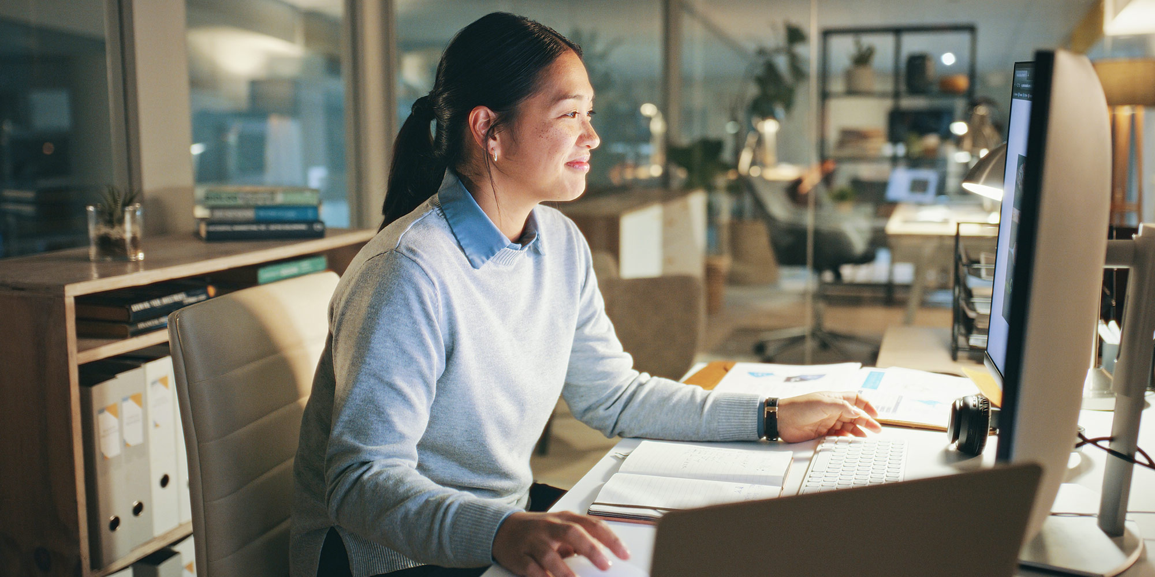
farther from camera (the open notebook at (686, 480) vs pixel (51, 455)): Pixel (51, 455).
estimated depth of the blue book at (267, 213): 2.37 meters.
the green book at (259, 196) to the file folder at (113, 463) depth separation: 0.48 meters.
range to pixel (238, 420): 1.46 meters.
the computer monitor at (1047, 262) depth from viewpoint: 0.99 meters.
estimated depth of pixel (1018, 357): 1.00 meters.
